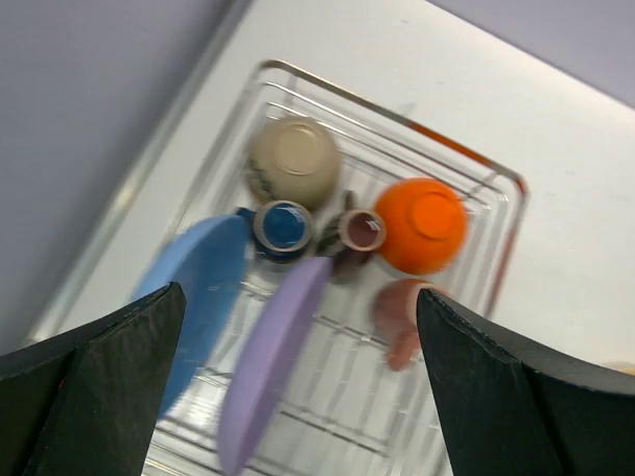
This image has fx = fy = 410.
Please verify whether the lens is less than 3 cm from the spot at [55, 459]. no
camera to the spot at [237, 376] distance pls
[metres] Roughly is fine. 0.27 m
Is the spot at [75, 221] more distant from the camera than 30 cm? yes
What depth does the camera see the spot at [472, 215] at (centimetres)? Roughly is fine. 54 cm
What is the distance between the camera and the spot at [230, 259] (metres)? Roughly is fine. 0.38 m
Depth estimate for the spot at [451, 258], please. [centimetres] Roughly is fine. 46 cm
